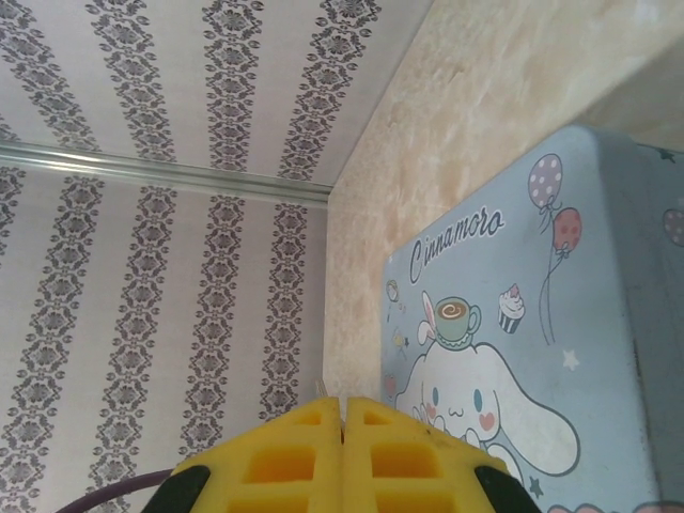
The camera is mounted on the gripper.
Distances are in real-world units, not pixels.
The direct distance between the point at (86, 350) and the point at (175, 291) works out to 179 millimetres.
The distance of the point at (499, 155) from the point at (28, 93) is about 717 millimetres.
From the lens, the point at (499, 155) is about 289 millimetres away.
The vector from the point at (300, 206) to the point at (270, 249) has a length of 117 millimetres.
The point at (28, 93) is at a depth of 644 millimetres.
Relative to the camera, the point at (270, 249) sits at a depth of 869 millimetres.
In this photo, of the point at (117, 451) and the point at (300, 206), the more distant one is the point at (300, 206).
